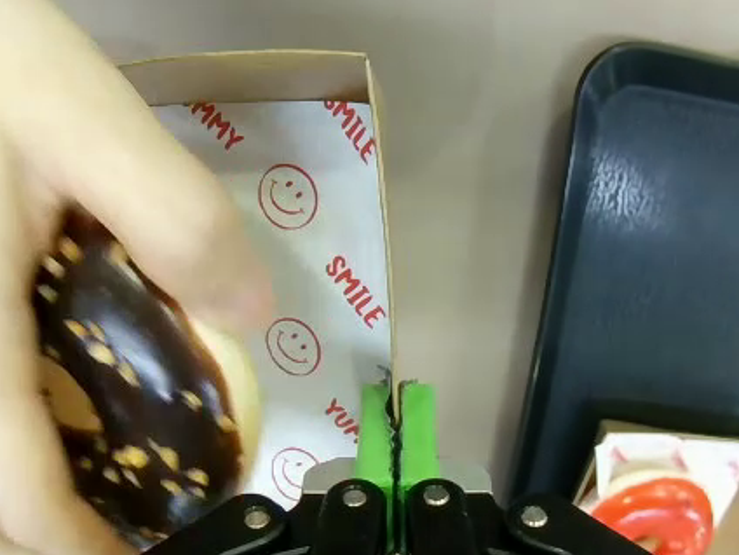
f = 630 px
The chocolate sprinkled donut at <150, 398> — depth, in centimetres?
Around 13.2 centimetres.

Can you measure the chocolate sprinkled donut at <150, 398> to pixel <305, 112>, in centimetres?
Just about 7.8 centimetres.

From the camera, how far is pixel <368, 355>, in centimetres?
Looks like 16.7 centimetres.

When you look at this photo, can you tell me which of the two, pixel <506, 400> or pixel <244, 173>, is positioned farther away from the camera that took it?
That's pixel <506, 400>.

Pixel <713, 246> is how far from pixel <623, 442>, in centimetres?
My estimate is 11.6 centimetres.

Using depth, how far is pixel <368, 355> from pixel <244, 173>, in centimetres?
Somewhere around 5.8 centimetres.

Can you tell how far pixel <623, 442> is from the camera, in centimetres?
Estimated at 30.4 centimetres.

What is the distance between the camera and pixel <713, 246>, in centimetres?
It's roughly 30.7 centimetres from the lens.

